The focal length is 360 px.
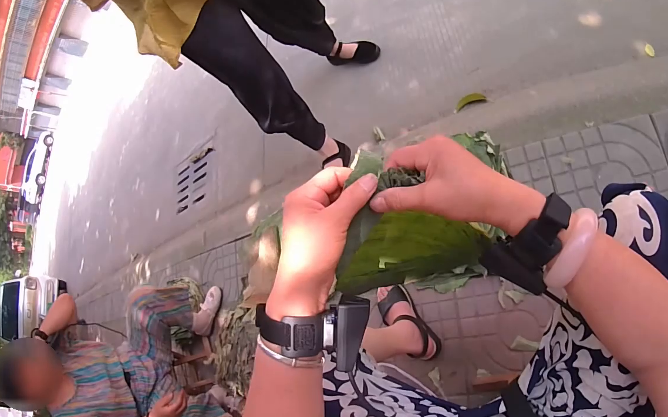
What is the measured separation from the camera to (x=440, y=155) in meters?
0.298

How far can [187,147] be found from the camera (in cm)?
201.9

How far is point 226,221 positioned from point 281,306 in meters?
1.314

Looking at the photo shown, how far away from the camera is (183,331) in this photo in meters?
1.404

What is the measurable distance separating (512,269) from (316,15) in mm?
1078

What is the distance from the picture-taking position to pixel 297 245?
0.302 m

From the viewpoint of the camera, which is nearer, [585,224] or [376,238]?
[585,224]

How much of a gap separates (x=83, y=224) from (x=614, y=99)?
4.583 meters

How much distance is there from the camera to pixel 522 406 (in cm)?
36.3

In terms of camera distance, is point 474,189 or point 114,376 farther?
point 114,376

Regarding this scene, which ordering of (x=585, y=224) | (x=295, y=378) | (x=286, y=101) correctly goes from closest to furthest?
(x=585, y=224) < (x=295, y=378) < (x=286, y=101)

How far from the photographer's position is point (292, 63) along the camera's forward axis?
1.505 m

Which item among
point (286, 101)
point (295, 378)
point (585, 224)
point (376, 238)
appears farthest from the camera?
point (286, 101)

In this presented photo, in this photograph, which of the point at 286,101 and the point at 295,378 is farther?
the point at 286,101

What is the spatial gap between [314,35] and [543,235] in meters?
1.089

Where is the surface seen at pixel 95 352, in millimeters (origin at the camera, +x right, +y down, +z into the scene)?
(-911, 477, 1037)

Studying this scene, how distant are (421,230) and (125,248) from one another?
8.817ft

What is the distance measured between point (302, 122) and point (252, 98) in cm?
16.6

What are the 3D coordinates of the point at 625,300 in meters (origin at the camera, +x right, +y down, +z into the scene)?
(0.225, 0.067, 0.206)

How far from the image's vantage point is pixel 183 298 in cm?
124.7

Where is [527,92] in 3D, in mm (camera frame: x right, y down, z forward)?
(508, -334, 847)

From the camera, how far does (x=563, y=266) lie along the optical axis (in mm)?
246

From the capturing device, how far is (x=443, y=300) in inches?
33.35
